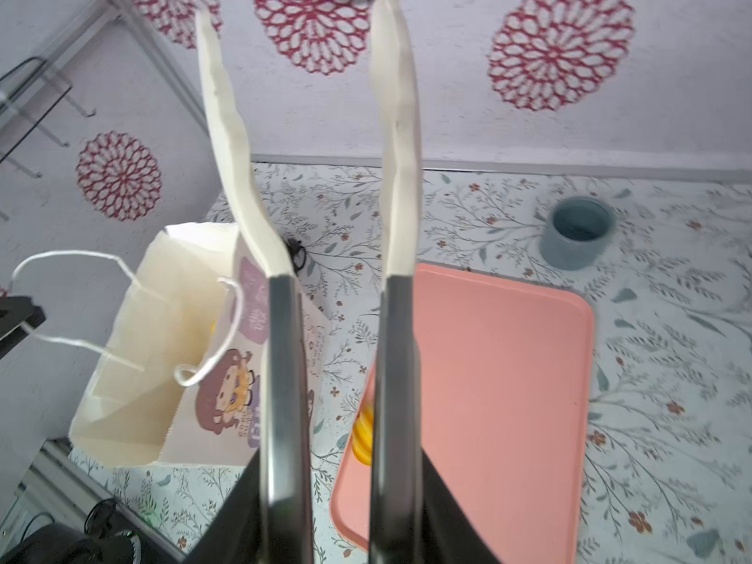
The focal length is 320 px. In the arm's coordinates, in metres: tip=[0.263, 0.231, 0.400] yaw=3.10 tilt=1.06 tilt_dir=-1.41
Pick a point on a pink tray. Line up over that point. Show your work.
Pink tray: at (505, 335)
Spot straight below the gripper: (337, 454)
Gap right in the image ≈ 0.119 m
Gap up in the image ≈ 0.158 m
Image right, in the arm's axes = (cos(yaw), sin(yaw)) = (cos(3.10), sin(3.10)) = (-0.999, 0.042)
Image up, in the arm's axes = (-sin(yaw), cos(yaw)) = (-0.042, -0.999)
Move = gap right * image right + gap up * image up = 0.119 * (-0.999, 0.042) + 0.158 * (-0.042, -0.999) = (-0.126, -0.153) m
Target = tip + move = (0.263, 0.231) + (-0.126, -0.153) = (0.137, 0.078) m
Length of the move = sqrt((-0.126)^2 + (-0.153)^2) = 0.198 m
Lined up already (within 0.02 m)? 0.198 >= 0.02, so no
